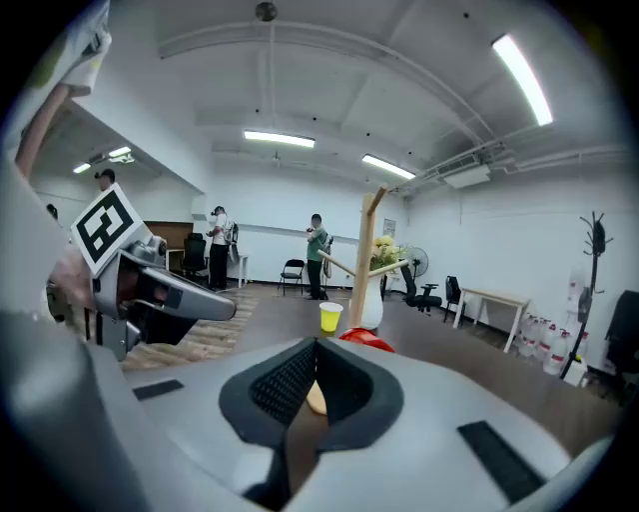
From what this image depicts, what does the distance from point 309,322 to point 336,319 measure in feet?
0.361

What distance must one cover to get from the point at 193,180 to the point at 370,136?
3665mm

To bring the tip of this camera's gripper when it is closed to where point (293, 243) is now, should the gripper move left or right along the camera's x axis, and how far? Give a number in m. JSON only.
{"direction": "left", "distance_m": 0.640}

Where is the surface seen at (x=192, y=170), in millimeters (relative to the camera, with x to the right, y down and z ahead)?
(-2503, -1814, 2185)

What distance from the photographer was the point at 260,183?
330.2cm

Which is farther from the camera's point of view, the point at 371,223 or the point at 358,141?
the point at 358,141

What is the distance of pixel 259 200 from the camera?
11.036 ft

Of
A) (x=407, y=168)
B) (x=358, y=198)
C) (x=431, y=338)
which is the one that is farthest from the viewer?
(x=358, y=198)

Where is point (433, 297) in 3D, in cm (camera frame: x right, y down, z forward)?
(184.2, 56.4, 204.6)

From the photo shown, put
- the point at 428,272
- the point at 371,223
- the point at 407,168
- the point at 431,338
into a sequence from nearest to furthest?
the point at 371,223, the point at 431,338, the point at 407,168, the point at 428,272

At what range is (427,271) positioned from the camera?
329.4 centimetres

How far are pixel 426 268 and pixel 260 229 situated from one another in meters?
4.157

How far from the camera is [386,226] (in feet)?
13.310

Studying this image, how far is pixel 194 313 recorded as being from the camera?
117 millimetres

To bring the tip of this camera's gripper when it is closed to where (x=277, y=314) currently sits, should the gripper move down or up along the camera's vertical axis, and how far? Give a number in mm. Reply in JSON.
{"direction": "down", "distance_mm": 137}

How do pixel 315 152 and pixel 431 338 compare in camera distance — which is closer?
pixel 431 338

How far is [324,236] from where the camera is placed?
8.649 ft

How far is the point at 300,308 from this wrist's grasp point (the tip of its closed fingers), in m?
0.525

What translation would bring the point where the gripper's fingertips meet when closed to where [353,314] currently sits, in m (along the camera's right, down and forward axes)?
(0.060, 0.026, 0.111)

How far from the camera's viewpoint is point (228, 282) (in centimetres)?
334.9

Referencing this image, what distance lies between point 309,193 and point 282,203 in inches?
28.20

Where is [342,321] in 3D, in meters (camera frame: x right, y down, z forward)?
(0.088, 0.216, 0.526)

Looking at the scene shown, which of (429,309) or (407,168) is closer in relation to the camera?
(429,309)

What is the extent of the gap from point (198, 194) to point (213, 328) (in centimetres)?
317.1

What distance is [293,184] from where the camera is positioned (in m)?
3.463

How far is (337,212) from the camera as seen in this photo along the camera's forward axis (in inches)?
148.49

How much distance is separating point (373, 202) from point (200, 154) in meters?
3.911
